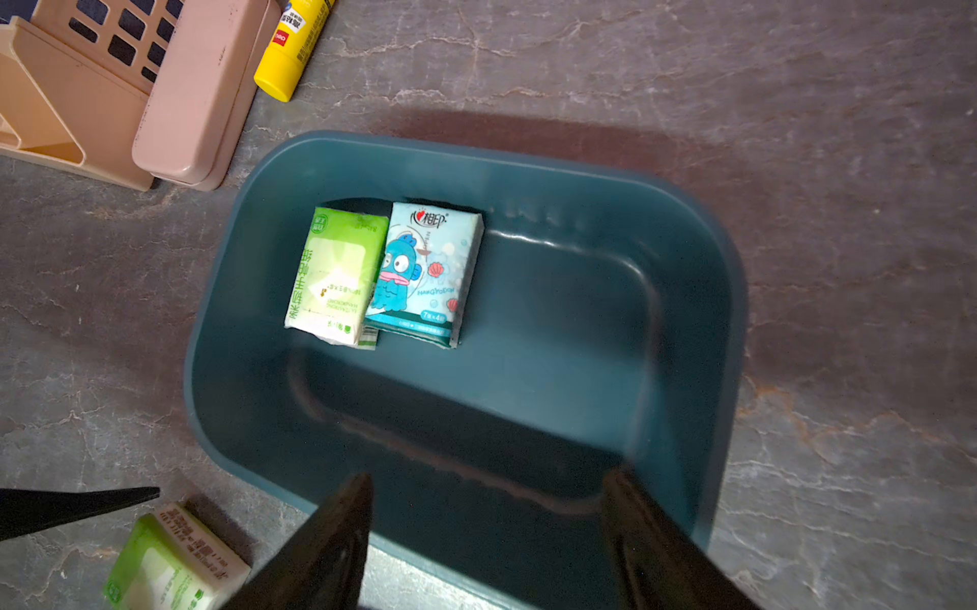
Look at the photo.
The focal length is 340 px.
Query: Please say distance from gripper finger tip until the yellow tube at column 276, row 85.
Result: 11.8 inches
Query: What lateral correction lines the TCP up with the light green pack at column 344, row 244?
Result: left: 3.3 inches
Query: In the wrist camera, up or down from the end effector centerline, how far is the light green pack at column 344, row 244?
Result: up: 1.0 inches
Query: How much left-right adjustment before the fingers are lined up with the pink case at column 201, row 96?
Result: left: 8.4 inches
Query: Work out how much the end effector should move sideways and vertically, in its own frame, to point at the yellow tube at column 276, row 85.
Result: left: 6.2 inches and up: 4.2 inches
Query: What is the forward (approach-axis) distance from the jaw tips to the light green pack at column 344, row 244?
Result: 5.2 inches
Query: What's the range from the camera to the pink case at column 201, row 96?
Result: 10.1 inches
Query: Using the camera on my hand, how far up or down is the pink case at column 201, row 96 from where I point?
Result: up: 3.9 inches
